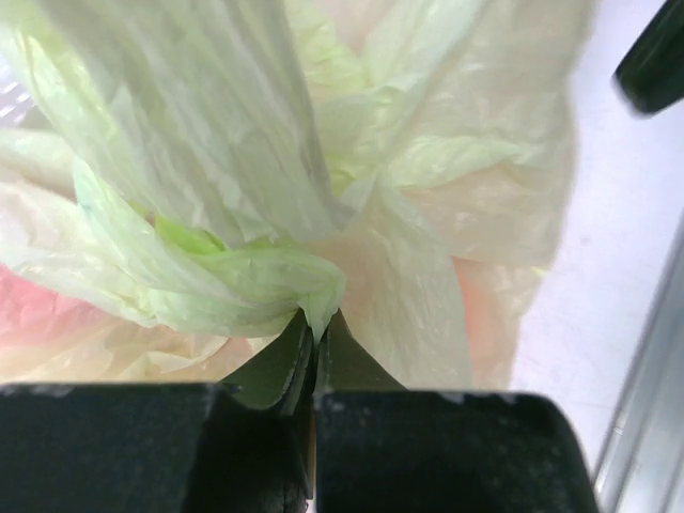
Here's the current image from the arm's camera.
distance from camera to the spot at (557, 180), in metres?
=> 0.250 m.
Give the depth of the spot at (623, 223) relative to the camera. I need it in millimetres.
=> 269 mm.
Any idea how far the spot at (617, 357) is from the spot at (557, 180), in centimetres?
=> 11.7 cm.
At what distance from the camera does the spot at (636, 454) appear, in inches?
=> 10.0 in.
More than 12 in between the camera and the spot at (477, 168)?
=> No.
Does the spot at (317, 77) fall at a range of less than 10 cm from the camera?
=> No.
